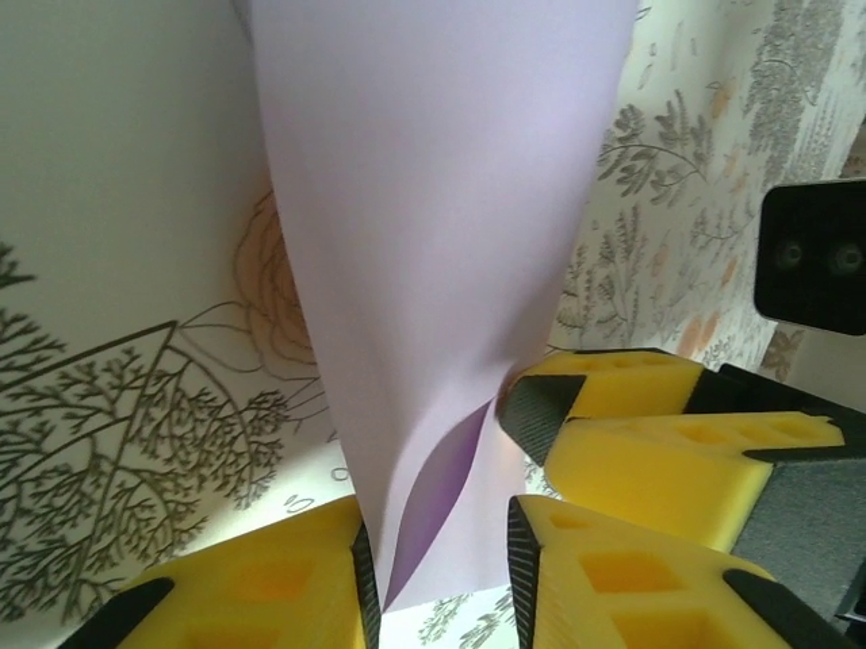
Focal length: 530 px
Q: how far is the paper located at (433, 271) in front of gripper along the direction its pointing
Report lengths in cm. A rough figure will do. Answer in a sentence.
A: To be level with the paper located at (433, 271), the gripper must still advance 3 cm.
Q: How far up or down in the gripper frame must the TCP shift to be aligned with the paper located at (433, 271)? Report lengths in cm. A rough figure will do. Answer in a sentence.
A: The up/down offset of the paper located at (433, 271) from the tool axis, in the tool frame, is 4 cm up.
